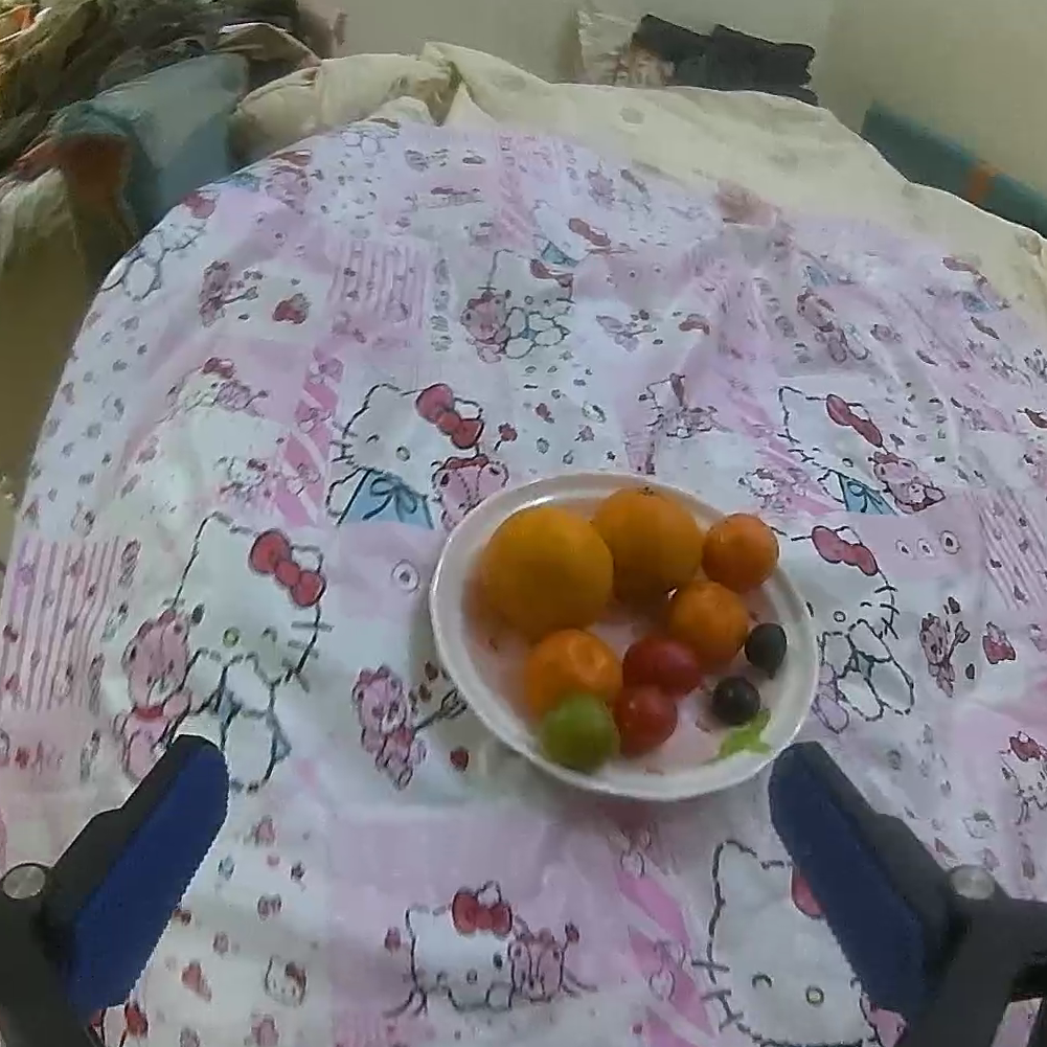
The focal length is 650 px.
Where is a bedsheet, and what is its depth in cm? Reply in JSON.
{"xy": [419, 962], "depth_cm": 20.5}
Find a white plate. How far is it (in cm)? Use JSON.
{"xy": [704, 759], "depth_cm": 27.1}
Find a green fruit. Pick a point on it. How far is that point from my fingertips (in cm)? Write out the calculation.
Where the fingertips would meet: pixel (495, 728), depth: about 13.1 cm
Green fruit: pixel (576, 731), depth: about 24.6 cm
Forward = object depth - fingertip depth = 24.6 - 13.1 = 11.5 cm
Right of the fingertips: about 3.2 cm
Down from the fingertips: about 3.2 cm
Total distance = sqrt(forward^2 + right^2 + down^2) = sqrt(11.5^2 + 3.2^2 + 3.2^2) = 12.4 cm
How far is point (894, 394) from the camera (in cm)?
47.9
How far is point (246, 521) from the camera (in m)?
0.31
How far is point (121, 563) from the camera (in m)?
0.30
